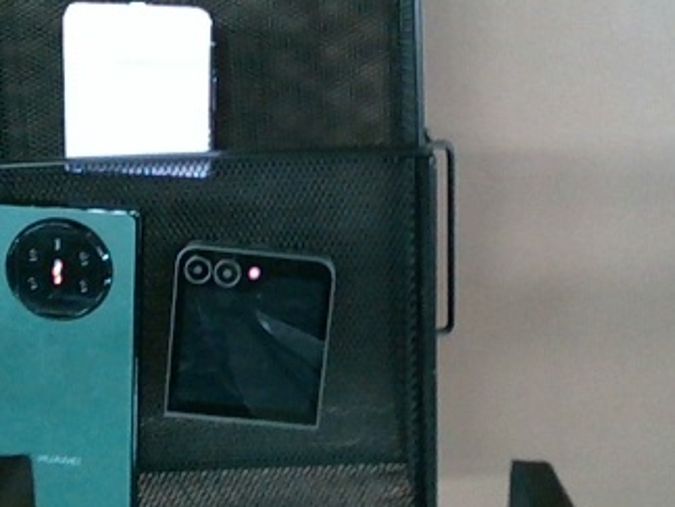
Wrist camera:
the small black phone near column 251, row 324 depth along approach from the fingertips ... 199 millimetres.
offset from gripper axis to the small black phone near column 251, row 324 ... 24 millimetres to the left / 25 millimetres down.
